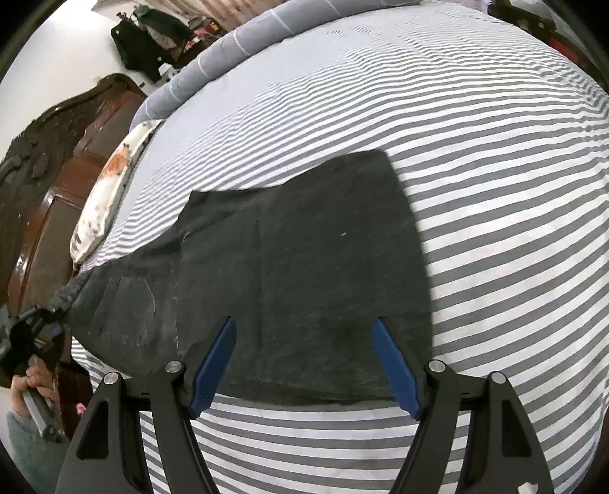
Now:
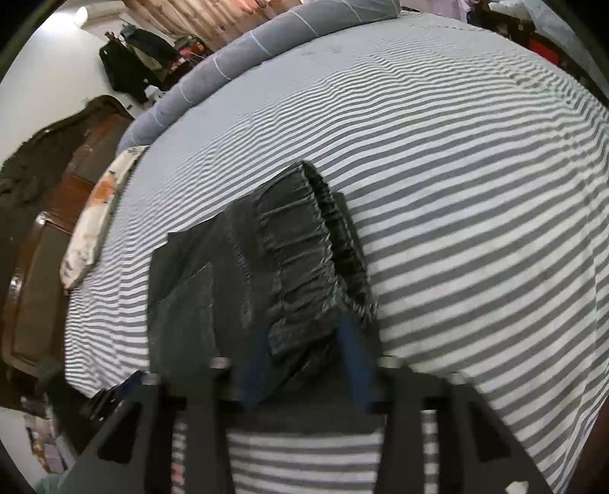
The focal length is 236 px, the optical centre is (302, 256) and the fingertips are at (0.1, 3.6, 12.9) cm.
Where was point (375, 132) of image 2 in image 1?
[413, 102]
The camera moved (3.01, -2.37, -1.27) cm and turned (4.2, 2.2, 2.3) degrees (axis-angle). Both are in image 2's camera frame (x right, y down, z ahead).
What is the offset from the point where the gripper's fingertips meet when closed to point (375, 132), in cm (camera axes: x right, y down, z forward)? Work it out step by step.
Match in image 1: (413, 102)
Lens distortion: too large to triangulate
Estimated depth ~ 24.4 cm
Right of the camera ~ 8.7 cm
Down from the camera ~ -14.9 cm
Offset = (right, down, depth) - fingertips = (8.7, -14.9, 24.4) - (0.1, 3.6, 12.9) = (8.6, -18.5, 11.5) cm
Between the fingers? no
